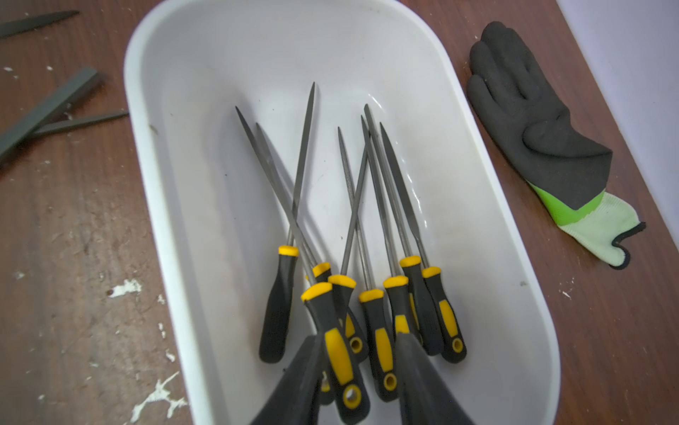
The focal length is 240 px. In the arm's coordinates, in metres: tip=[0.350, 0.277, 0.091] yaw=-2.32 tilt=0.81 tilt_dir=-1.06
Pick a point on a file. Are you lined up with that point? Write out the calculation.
File: at (336, 323)
Going straight down, the gripper lands at: (330, 334)
Gap right in the picture ~ 0.004 m
Gap up in the picture ~ 0.005 m
Picture right, in the arm's axes = (cos(yaw), sin(yaw)) = (cos(-2.32), sin(-2.32)) = (-0.681, -0.732)
Picture up, in the arm's axes = (-sin(yaw), cos(yaw)) = (0.732, -0.681)
Move = gap right * picture right + gap up * picture up = 0.004 * (-0.681, -0.732) + 0.005 * (0.732, -0.681) = (0.001, -0.006) m
Target = tip + move = (0.350, 0.277) + (0.001, -0.006) = (0.351, 0.271) m
Length of the move = sqrt(0.001**2 + (-0.006)**2) = 0.006 m
Lined up (within 0.02 m)? 0.006 < 0.02, so yes
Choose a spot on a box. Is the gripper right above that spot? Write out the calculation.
Box: at (158, 191)
Going straight down, the gripper lands at: (330, 334)
Gap right in the picture ~ -0.077 m
Gap up in the picture ~ 0.054 m
Picture right, in the arm's axes = (cos(yaw), sin(yaw)) = (cos(-2.32), sin(-2.32)) = (-0.681, -0.732)
Picture up, in the arm's axes = (-sin(yaw), cos(yaw)) = (0.732, -0.681)
Move = gap right * picture right + gap up * picture up = -0.077 * (-0.681, -0.732) + 0.054 * (0.732, -0.681) = (0.092, 0.020) m
Target = tip + move = (0.350, 0.277) + (0.092, 0.020) = (0.442, 0.297) m
Length of the move = sqrt(0.092**2 + 0.020**2) = 0.094 m
Lined up (within 0.02 m)? 0.094 >= 0.02, so no
